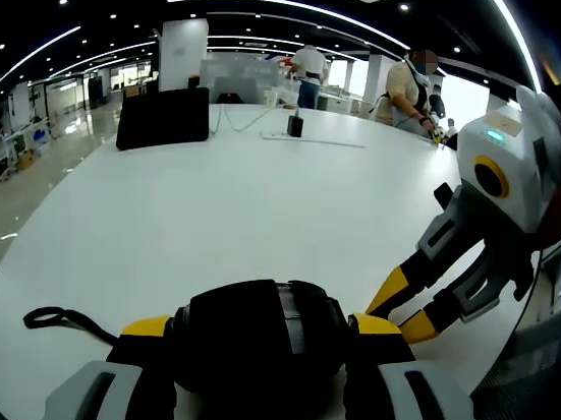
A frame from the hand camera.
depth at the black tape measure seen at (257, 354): 0.07 m
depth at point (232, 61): 0.99 m
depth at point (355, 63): 5.10 m
